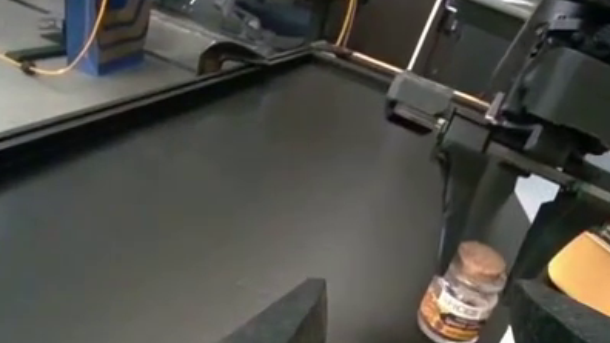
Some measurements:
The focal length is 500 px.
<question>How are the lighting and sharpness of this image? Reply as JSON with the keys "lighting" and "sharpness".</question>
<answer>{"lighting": "dim to moderate indoor light", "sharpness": "somewhat soft"}</answer>
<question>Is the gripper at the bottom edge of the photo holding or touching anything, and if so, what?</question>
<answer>Nothing clearly visible</answer>
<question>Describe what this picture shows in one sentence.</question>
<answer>A small clear jar with a cork-like lid and an orange and dark label is at the lower right of a large dark tray-like surface, with black robotic parts around it and a workshop-like floor with cables behind.</answer>
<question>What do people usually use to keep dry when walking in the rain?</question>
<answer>An umbrella or a raincoat</answer>
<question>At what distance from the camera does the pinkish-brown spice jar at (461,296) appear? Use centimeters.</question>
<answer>27.8</answer>
